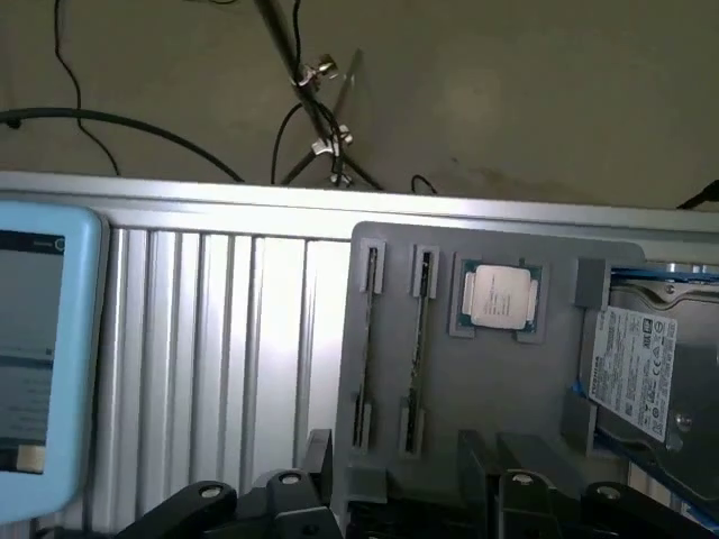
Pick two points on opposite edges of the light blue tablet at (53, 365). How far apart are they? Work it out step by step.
True size: about 20.8 cm
Edges: (53, 206), (53, 511)
Apparent size = 511 - 206 = 305 px
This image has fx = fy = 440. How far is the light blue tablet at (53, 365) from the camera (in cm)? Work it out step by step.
Distance = focal length * true size / apparent size = 440 * 20.8 / 305 = 30.0 cm
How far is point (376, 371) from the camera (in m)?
0.317
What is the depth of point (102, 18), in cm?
120.9
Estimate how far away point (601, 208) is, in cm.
31.8
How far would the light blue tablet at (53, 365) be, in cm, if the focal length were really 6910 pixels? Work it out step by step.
Distance = focal length * true size / apparent size = 6910 * 20.8 / 305 = 471.2 cm
